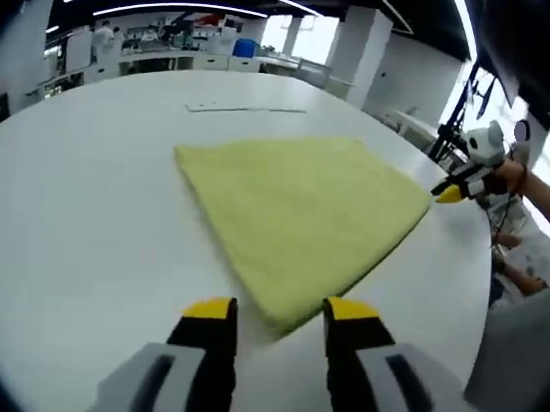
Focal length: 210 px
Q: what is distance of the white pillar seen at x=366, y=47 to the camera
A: Roughly 306.9 centimetres
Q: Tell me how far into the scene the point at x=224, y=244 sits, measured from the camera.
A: Roughly 15.8 centimetres
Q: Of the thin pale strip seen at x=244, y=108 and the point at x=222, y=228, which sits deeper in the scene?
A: The thin pale strip seen at x=244, y=108
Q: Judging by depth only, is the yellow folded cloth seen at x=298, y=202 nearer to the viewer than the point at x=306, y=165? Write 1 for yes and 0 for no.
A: 1
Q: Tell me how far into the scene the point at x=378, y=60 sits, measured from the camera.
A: Roughly 338.7 centimetres
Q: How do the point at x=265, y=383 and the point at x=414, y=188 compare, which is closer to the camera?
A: The point at x=265, y=383
